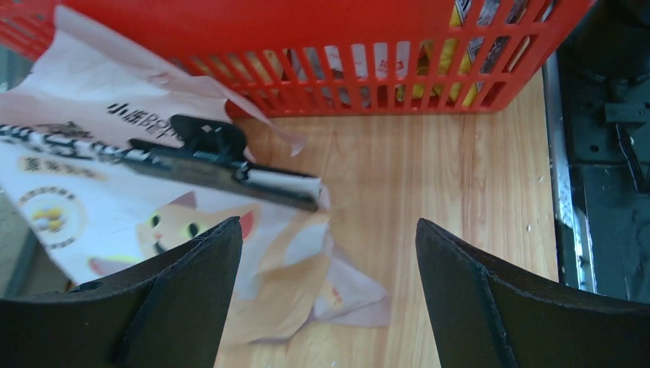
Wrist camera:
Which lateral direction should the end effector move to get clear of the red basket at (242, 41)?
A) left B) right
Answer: B
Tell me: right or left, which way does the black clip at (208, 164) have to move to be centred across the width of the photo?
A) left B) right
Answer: B
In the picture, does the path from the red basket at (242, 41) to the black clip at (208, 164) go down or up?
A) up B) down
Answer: B
